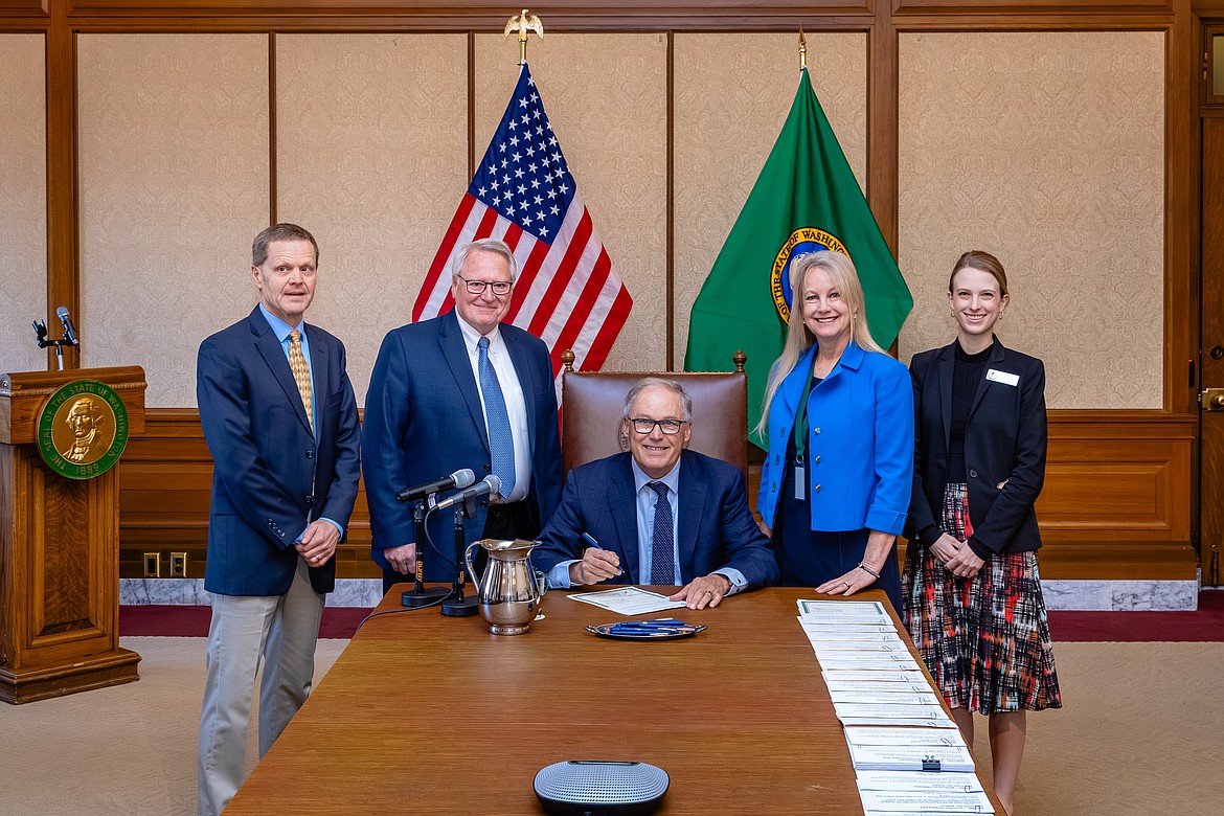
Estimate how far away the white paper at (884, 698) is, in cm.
182.4
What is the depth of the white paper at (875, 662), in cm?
203.1
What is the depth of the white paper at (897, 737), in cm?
164.6
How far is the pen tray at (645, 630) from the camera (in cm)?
220.1
